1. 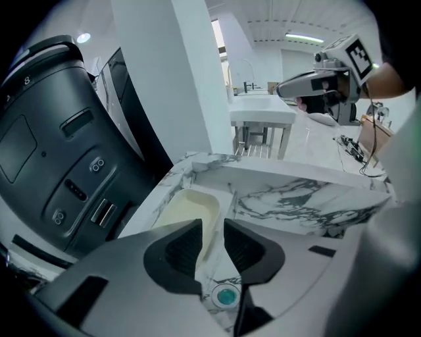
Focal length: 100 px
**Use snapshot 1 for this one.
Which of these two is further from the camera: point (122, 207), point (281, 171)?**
Point (122, 207).

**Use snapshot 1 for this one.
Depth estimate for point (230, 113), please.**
42.0 centimetres.

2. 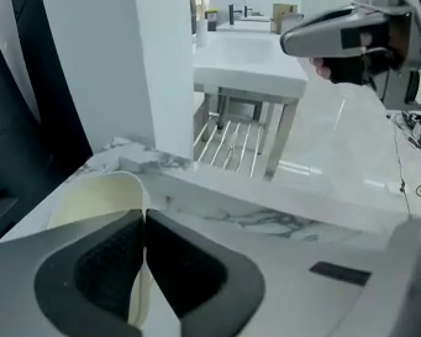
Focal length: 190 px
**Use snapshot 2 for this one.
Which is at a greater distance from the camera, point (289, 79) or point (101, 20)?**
Point (289, 79).

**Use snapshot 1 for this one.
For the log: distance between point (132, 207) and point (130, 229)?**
36.3 centimetres.

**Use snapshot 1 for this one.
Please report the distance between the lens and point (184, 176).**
15.7 centimetres.

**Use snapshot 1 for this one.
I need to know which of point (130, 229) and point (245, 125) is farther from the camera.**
Point (245, 125).

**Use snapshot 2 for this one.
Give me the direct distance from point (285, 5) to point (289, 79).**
462.8 centimetres.

